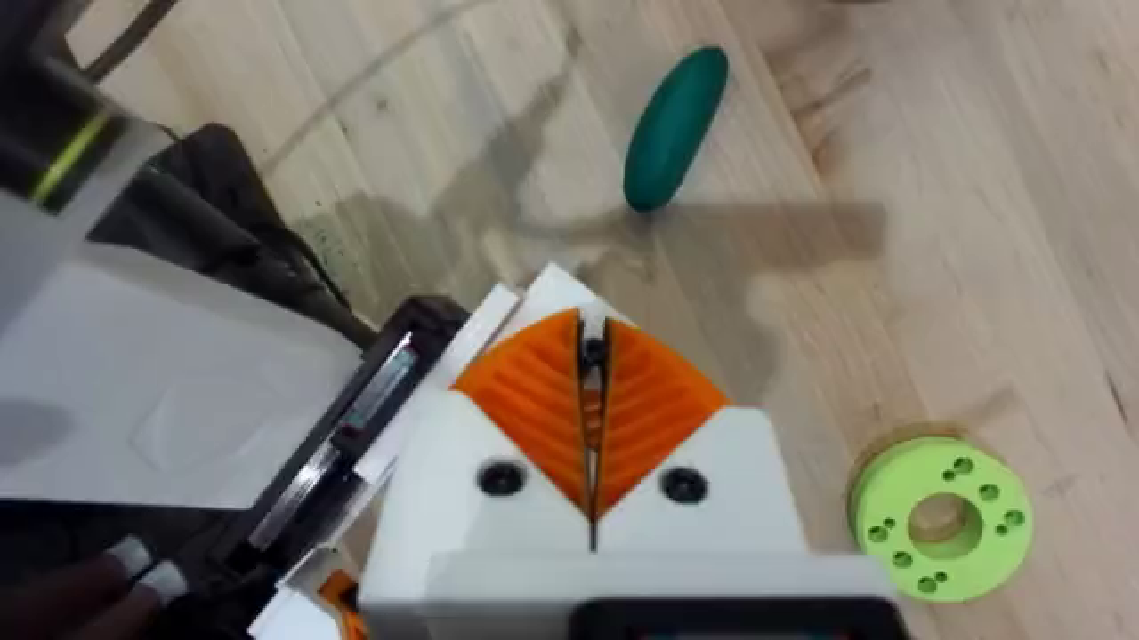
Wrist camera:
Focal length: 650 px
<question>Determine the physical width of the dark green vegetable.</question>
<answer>3.1 cm</answer>
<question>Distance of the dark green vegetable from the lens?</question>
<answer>31.9 cm</answer>
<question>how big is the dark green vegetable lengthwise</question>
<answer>8.7 cm</answer>
